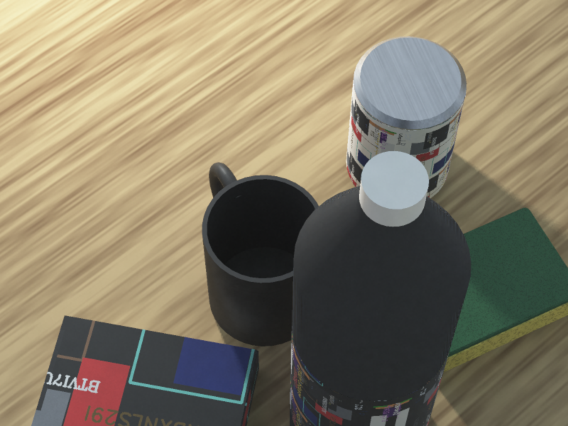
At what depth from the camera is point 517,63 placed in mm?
989

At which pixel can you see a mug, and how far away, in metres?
(253, 248), 0.906 metres

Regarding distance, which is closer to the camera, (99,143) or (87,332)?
(87,332)

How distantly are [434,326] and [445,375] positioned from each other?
0.247 meters

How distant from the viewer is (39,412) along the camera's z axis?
2.684ft

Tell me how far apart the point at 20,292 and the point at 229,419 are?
0.181m

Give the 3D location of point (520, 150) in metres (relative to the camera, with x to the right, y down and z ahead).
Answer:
(0.173, -0.046, 0.951)

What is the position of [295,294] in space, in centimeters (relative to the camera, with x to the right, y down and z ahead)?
(0.6, 4.1, 65.6)

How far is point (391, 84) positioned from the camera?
0.846 meters

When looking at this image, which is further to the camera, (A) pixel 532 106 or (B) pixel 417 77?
(A) pixel 532 106

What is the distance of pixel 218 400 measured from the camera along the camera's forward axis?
32.38 inches

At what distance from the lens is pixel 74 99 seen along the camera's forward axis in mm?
971

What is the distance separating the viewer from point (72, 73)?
0.983 metres

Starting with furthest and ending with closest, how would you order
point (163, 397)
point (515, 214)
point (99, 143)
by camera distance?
point (99, 143), point (515, 214), point (163, 397)

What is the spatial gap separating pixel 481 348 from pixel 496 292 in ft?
0.127

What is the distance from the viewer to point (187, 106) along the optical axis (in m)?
0.969

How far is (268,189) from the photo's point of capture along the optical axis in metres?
0.837

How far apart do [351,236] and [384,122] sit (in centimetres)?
24.7
